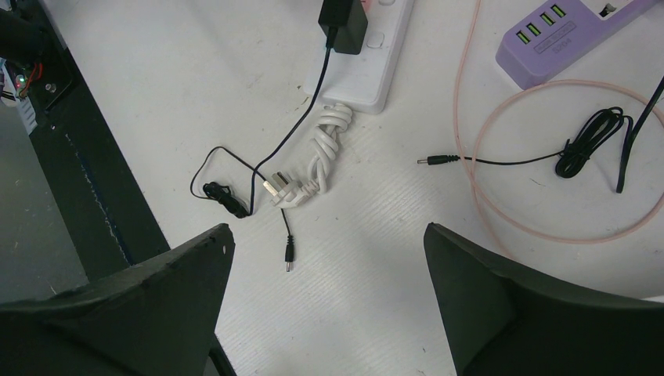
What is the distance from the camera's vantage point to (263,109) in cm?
37.3

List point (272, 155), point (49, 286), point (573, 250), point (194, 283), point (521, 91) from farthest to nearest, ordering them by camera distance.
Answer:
1. point (49, 286)
2. point (272, 155)
3. point (521, 91)
4. point (573, 250)
5. point (194, 283)

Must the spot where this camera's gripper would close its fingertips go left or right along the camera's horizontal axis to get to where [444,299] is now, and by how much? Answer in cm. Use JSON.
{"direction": "right", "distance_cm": 4.4}

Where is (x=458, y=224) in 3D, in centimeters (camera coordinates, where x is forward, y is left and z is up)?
(30.0, -11.5, -3.4)

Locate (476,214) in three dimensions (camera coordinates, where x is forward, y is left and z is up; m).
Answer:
(0.296, -0.129, -0.024)

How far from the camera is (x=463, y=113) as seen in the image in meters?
0.31

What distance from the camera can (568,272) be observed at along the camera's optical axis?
27.0 cm

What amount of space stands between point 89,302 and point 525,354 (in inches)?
3.59

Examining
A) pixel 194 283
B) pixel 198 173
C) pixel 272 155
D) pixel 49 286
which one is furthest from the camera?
pixel 49 286

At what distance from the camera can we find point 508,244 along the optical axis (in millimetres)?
286

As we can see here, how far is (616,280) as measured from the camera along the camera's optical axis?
0.26 metres

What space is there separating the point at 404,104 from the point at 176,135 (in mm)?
271

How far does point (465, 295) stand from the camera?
4.12 inches

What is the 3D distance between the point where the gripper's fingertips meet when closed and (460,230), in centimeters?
19.1

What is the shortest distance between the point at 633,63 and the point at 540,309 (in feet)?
1.03

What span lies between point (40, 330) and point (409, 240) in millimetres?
287

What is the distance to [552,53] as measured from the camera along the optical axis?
26.2cm

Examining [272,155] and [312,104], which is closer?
[312,104]

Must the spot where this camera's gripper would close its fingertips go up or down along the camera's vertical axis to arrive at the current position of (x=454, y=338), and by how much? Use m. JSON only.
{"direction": "down", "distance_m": 0.034}

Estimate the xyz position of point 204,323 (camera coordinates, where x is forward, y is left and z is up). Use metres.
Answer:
(0.116, 0.044, -0.047)

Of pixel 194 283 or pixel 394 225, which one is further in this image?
pixel 394 225

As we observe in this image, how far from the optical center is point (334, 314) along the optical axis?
326mm

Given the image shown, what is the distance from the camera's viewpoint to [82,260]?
437mm

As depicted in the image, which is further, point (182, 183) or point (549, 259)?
point (182, 183)

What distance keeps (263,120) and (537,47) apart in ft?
0.86

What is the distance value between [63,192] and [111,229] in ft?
0.35

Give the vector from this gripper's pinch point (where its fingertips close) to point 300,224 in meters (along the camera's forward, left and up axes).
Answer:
(0.197, 0.029, -0.021)
